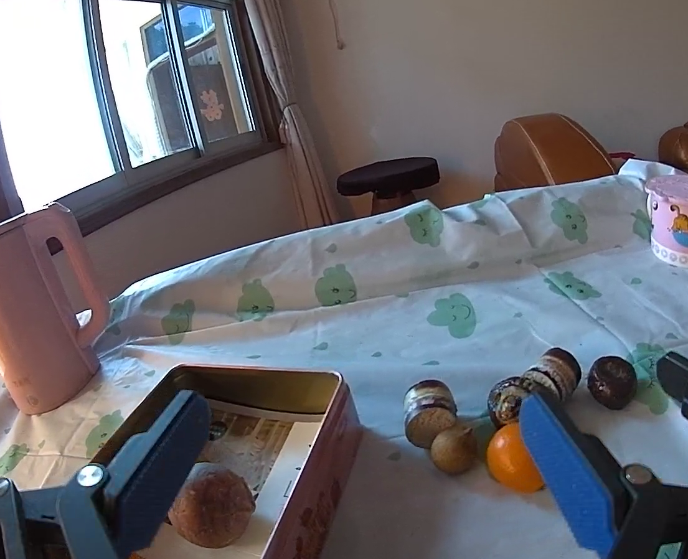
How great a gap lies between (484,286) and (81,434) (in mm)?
426

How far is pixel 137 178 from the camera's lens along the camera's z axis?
1339 mm

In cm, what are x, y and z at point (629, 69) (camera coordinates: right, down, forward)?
(181.9, -138.2, 165.4)

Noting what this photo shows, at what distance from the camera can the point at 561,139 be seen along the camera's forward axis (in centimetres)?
114.9

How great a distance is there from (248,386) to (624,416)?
25.9 cm

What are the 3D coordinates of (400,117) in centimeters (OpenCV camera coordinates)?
(36.0, -106.0, 230.6)

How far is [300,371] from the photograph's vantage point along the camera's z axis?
0.784ft

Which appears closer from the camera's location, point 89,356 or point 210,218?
point 89,356

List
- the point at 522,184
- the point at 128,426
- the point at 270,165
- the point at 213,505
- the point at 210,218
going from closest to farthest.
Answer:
the point at 213,505, the point at 128,426, the point at 522,184, the point at 210,218, the point at 270,165

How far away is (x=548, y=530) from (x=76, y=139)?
1608 mm

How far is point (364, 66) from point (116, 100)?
5.248 ft

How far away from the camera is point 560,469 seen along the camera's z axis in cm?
7.5

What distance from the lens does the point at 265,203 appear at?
209.5 cm

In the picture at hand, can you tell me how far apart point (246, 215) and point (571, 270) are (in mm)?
1772

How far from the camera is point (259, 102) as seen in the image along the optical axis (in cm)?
212.9

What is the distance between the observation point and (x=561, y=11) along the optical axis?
1.653m

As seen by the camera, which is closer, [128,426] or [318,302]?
[128,426]

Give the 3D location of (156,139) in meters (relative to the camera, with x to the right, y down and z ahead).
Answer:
(-0.865, -0.643, 1.513)

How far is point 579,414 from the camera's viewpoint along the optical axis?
195 mm

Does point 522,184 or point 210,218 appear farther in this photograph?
point 210,218

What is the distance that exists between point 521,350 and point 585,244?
20.0cm

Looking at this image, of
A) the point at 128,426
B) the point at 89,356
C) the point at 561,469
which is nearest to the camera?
the point at 561,469

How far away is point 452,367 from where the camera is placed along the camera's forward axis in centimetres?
27.2
